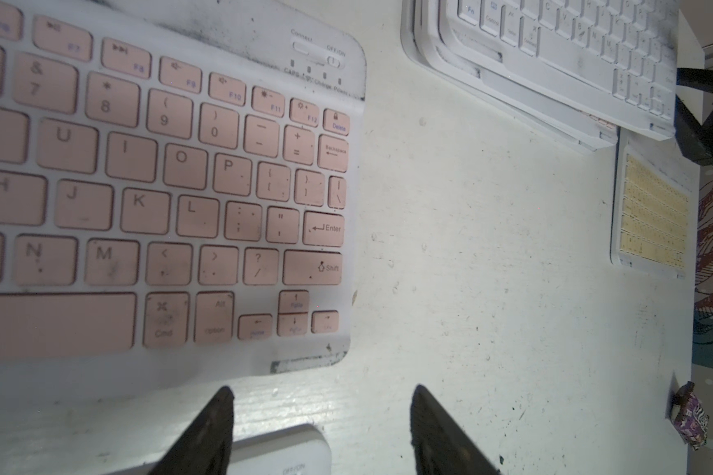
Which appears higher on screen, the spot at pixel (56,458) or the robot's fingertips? the robot's fingertips
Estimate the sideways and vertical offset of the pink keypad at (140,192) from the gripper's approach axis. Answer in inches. 2.4 inches to the left; 2.4 inches up
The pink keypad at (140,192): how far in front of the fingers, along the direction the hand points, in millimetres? 28 millimetres
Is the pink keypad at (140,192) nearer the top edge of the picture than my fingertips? yes
